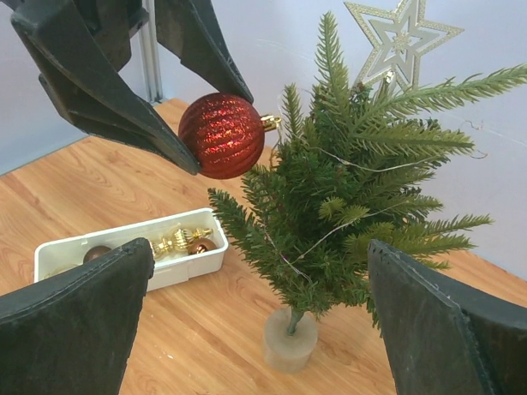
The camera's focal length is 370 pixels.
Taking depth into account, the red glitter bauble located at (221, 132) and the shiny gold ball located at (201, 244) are 39.3 cm apart.
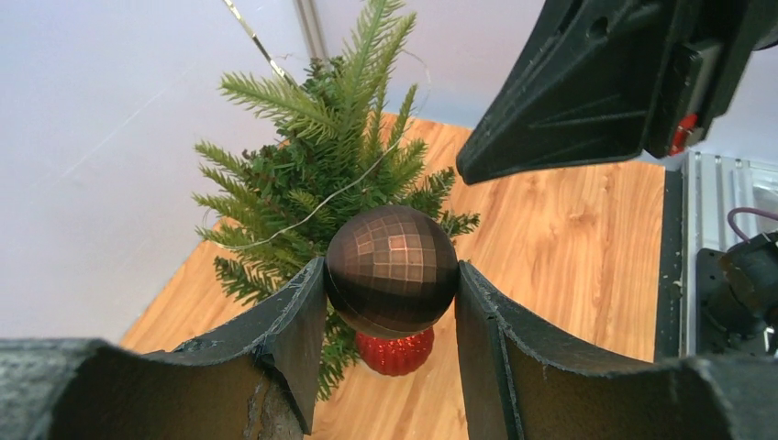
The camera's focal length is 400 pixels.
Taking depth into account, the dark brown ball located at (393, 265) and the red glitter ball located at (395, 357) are 16.2 cm apart.
